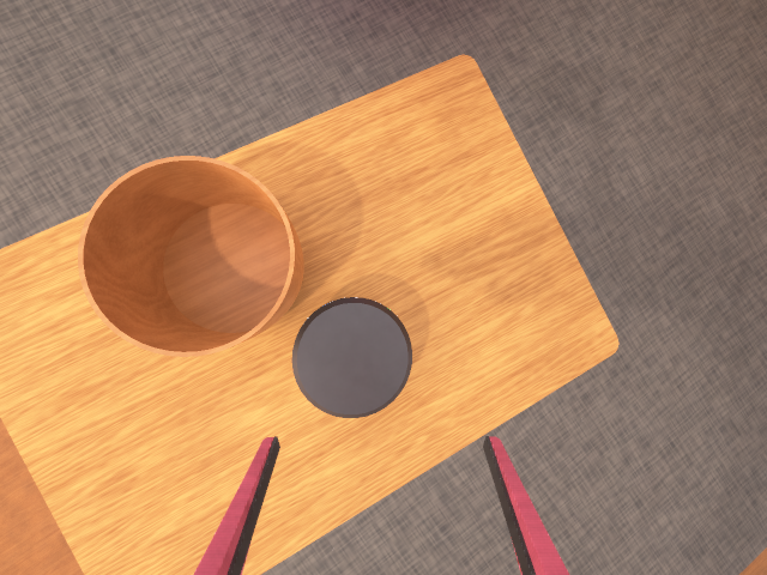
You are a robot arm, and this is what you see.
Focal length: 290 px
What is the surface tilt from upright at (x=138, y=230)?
4°
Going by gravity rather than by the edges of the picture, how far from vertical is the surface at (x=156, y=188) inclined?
2°
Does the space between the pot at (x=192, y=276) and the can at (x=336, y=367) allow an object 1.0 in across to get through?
no
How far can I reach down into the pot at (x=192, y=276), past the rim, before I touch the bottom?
2.4 in
